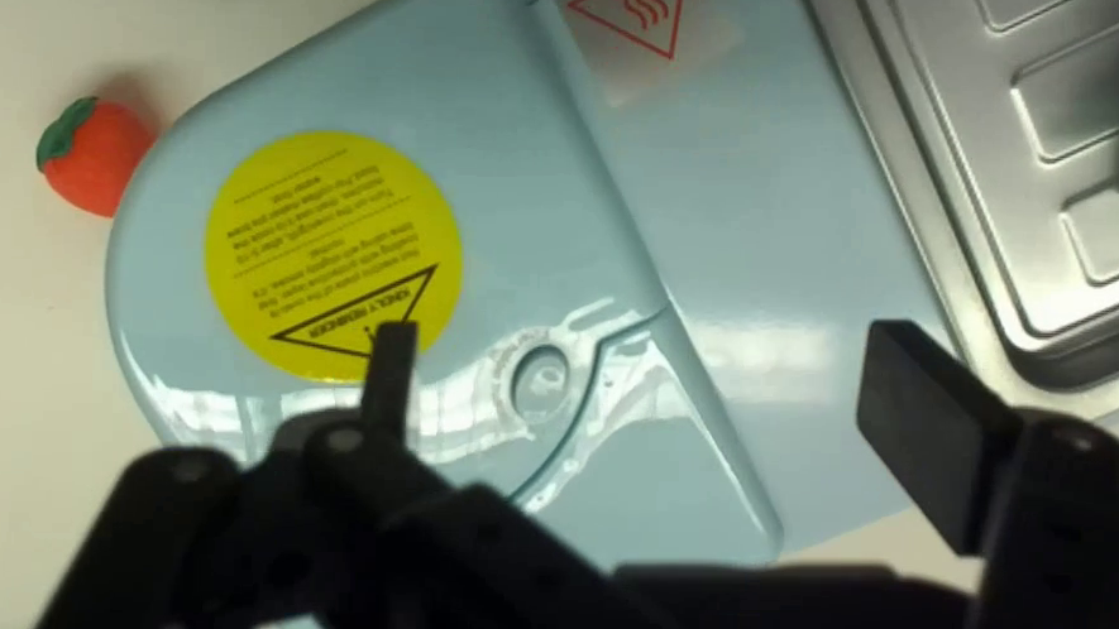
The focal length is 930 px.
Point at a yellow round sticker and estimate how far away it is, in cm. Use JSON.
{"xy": [338, 239], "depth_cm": 22.7}
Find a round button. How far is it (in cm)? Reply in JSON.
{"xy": [541, 383], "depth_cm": 23.3}
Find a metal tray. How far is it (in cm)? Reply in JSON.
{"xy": [1114, 75], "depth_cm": 21.8}
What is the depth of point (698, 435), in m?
0.235
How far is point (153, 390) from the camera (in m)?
0.244
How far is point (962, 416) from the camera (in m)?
0.130
